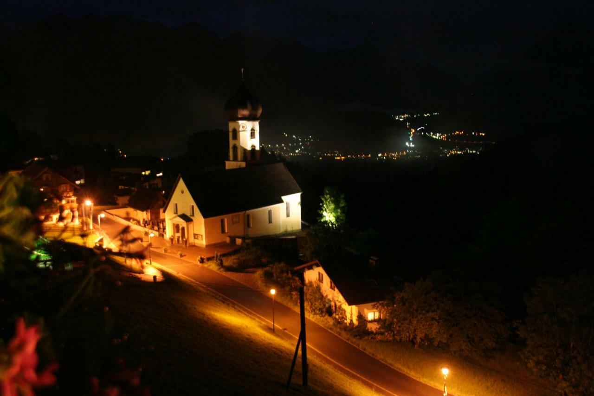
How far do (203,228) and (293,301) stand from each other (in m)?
10.9

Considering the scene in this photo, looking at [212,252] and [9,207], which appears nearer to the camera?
[9,207]

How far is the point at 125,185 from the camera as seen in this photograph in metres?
61.2

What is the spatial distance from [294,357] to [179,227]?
23249 millimetres

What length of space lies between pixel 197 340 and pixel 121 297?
3.65 metres

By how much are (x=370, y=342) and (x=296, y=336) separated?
3.63 metres

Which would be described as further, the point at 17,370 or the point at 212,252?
the point at 212,252

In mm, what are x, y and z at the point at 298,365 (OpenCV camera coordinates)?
(38, 5406, 17188)

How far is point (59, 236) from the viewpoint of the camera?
219 inches

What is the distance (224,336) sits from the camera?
17531mm

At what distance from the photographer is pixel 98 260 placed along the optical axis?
5555 mm

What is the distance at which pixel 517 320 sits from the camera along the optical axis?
2361 cm

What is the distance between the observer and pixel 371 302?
2644 cm

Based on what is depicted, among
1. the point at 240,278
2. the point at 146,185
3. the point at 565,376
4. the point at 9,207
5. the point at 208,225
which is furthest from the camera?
the point at 146,185

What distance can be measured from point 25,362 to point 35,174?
28388mm

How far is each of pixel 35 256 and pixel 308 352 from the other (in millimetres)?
16182

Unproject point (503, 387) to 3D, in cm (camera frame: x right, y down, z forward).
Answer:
(803, 739, 2069)

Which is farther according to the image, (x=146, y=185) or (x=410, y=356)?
(x=146, y=185)

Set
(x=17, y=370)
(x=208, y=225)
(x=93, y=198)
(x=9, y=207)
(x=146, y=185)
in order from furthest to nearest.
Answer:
(x=146, y=185)
(x=93, y=198)
(x=208, y=225)
(x=9, y=207)
(x=17, y=370)

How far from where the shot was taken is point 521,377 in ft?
72.9

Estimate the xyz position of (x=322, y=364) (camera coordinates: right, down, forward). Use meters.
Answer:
(0.90, 5.93, 18.95)

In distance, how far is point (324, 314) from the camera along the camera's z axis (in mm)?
26000

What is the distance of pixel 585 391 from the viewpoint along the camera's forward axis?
1906 centimetres
